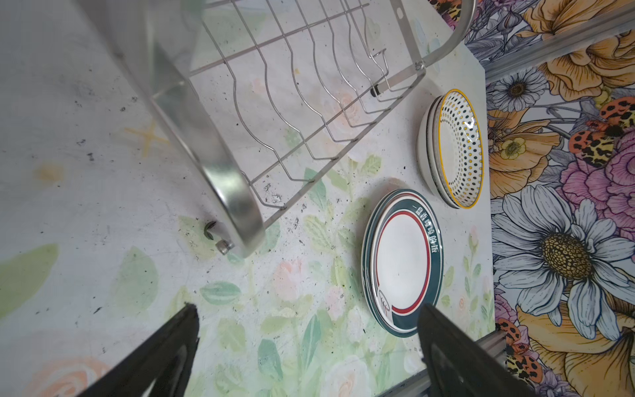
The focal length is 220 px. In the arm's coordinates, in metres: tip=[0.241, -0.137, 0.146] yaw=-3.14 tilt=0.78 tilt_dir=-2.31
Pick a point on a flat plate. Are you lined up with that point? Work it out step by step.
Flat plate: pixel (402, 261)
Going straight down, the gripper lands at: (228, 259)
Error right in the picture ≈ 0.262 m
Error up in the picture ≈ -0.031 m
Picture right, in the arm's axes = (cos(yaw), sin(yaw)) = (cos(-3.14), sin(-3.14)) = (-1.000, -0.002)
Picture up, in the arm's axes = (-sin(yaw), cos(yaw)) = (0.002, -1.000)
Move = error right * picture right + error up * picture up = 0.262 * (-1.000, -0.002) + (-0.031) * (0.002, -1.000) = (-0.262, 0.030) m
New position = tip + move = (0.241, -0.137) + (-0.262, 0.030) = (-0.021, -0.107) m
Length of the move = sqrt((-0.262)^2 + 0.030^2) = 0.264 m
Lined up (within 0.02 m)? 0.264 >= 0.02, so no
